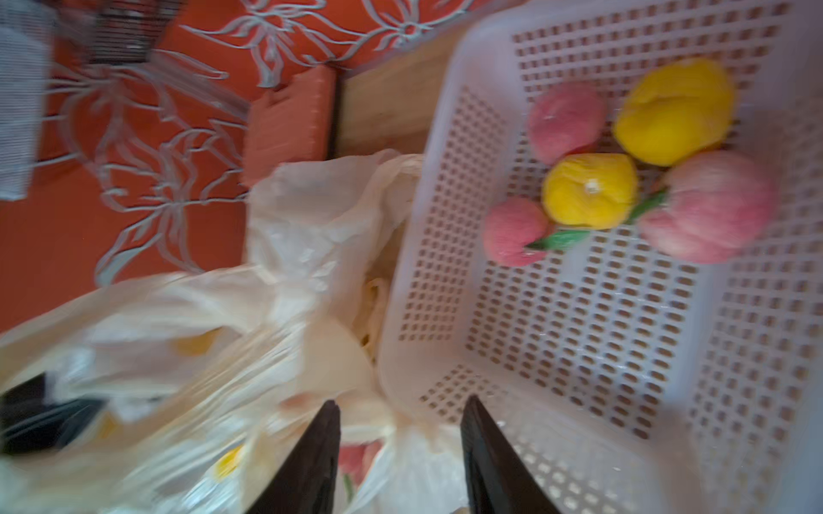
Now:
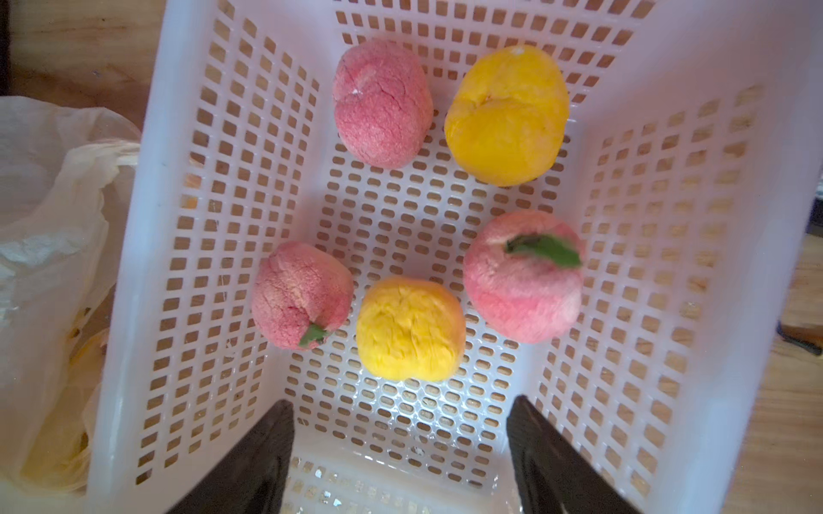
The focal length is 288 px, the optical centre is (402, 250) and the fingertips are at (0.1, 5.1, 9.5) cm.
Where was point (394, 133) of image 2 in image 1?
[578, 135]
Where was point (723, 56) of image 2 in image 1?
out of view
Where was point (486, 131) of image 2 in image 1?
[655, 121]
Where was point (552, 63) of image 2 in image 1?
[718, 64]
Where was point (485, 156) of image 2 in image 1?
[655, 138]
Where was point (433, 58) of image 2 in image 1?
[608, 85]
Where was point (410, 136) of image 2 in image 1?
[590, 135]
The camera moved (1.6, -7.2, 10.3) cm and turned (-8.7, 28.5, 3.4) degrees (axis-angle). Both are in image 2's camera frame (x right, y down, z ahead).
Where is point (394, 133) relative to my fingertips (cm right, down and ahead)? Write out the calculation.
Same point in image 1: (578, 135)
Lens distortion: small, but non-square pixels can throw off triangulation
Depth by eye ~ 17.1 cm
Right of the camera ~ -0.5 cm
Down from the camera ~ -6.5 cm
From the fingertips = (right, down, depth) - fingertips = (-0.5, -6.5, 17.1) - (0.1, 5.1, 9.5) = (-0.6, -11.6, 7.6) cm
Between the fingers? no
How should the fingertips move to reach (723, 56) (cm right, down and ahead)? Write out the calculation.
Same point in image 1: out of view, so can't triangulate
Depth by eye ~ 11.7 cm
Right of the camera ~ 13.1 cm
Down from the camera ~ -7.4 cm
From the fingertips = (right, down, depth) - fingertips = (13.1, -7.4, 11.7) - (0.1, 5.1, 9.5) = (13.0, -12.5, 2.2) cm
Between the fingers? no
